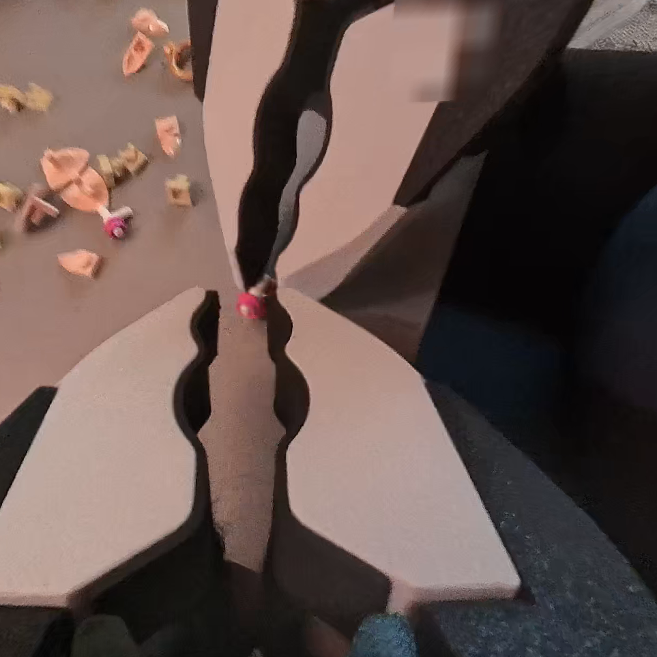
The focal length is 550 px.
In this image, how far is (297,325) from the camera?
111mm

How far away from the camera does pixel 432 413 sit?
91mm

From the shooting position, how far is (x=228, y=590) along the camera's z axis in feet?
0.485

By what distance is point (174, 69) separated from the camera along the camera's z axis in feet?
0.678

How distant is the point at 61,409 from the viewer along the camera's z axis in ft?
0.275

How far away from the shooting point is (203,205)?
0.624 ft

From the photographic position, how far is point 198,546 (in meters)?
0.069
